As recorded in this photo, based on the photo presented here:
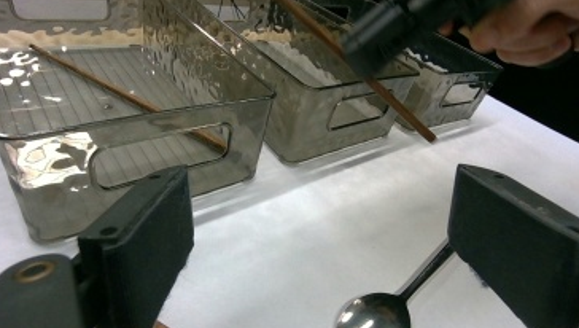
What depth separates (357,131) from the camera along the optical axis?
13.12 inches

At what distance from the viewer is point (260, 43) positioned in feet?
1.674

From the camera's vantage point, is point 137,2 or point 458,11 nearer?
point 458,11

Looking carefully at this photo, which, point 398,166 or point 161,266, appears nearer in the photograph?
point 161,266

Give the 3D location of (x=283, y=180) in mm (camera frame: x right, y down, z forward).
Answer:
(-5, 14, 286)

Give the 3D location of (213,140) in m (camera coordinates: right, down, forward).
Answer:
(-0.064, -0.020, 0.294)

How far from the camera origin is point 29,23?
0.341 metres

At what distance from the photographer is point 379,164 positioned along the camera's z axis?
338 millimetres

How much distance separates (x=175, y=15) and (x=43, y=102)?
5.39 inches

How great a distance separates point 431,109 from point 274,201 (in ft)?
0.765

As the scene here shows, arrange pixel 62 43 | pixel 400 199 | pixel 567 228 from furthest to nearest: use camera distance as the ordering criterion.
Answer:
pixel 62 43, pixel 400 199, pixel 567 228

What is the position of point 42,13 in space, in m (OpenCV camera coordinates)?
(-0.247, -0.150, 0.343)

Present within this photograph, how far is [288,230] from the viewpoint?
245mm

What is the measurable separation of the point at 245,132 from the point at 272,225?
6.8cm

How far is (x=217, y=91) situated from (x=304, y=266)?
0.531 ft

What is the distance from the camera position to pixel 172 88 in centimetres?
35.4

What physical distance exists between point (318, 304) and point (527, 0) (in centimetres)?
19.9

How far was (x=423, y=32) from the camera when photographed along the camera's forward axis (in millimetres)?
188

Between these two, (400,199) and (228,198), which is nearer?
(228,198)

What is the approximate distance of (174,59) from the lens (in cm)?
34.7

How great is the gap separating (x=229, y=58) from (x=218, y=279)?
16.2cm

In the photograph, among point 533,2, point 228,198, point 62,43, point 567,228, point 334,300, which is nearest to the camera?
point 567,228

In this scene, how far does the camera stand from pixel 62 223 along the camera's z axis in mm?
191
